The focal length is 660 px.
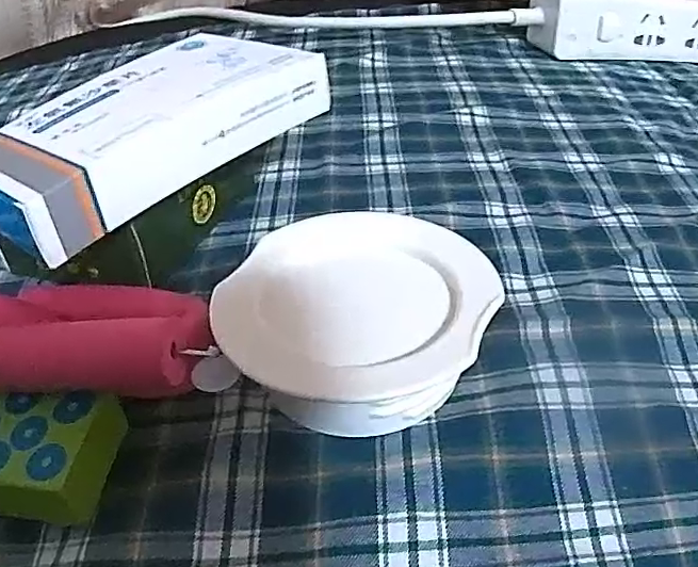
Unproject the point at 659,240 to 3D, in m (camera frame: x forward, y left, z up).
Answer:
(0.198, -0.099, 0.019)

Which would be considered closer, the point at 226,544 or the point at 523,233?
the point at 226,544

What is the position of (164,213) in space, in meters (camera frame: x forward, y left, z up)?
(0.182, 0.052, 0.022)

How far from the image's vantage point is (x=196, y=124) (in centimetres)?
16.9

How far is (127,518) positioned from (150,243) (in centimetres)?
8.0

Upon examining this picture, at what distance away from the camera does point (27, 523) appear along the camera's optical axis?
130 millimetres

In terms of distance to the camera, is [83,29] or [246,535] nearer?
[246,535]

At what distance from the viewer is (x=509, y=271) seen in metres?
0.186

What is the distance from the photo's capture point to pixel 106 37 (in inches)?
16.68

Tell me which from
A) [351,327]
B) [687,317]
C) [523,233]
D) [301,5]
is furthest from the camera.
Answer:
[301,5]

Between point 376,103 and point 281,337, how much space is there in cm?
17.5

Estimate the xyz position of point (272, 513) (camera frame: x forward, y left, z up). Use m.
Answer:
(0.128, 0.016, -0.046)

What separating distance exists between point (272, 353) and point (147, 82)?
0.106 meters

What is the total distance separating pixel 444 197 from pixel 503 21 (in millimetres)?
172

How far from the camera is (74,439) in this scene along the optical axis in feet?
0.423

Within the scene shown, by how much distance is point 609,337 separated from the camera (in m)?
0.163

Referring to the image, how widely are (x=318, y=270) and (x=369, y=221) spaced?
0.022m

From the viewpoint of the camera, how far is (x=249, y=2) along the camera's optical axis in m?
0.431

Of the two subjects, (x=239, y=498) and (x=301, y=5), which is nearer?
(x=239, y=498)

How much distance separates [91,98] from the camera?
18.7 centimetres

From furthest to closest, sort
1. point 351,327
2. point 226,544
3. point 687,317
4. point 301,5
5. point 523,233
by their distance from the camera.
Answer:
point 301,5 > point 523,233 > point 687,317 > point 351,327 > point 226,544

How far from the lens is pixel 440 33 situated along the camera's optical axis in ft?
1.203

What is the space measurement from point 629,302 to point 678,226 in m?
0.052
